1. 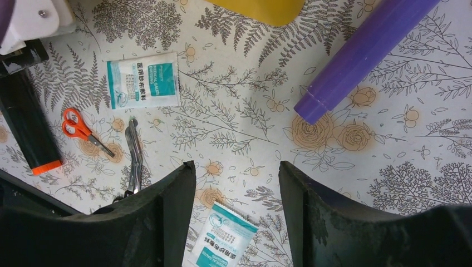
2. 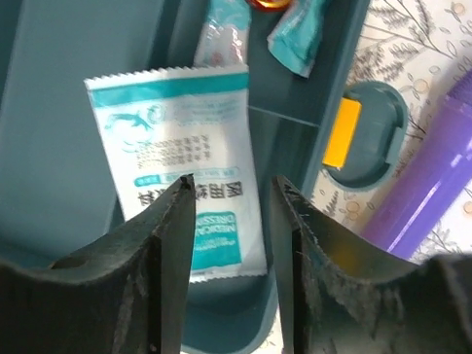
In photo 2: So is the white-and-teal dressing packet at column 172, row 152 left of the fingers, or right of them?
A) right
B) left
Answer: B
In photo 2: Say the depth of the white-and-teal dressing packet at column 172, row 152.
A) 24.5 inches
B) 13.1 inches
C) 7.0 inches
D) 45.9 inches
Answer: C
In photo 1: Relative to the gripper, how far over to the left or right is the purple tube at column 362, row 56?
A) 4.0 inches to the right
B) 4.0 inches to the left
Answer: A
